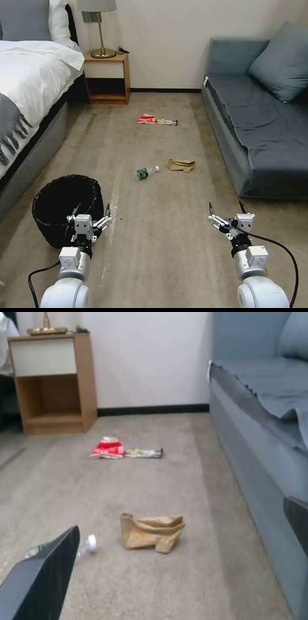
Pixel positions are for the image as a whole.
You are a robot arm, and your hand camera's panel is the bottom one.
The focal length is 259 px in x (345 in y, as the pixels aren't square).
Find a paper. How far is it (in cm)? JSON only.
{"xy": [151, 532], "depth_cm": 72.0}
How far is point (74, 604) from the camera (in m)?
0.580
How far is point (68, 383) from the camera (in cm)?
176.9
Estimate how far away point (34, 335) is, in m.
1.442
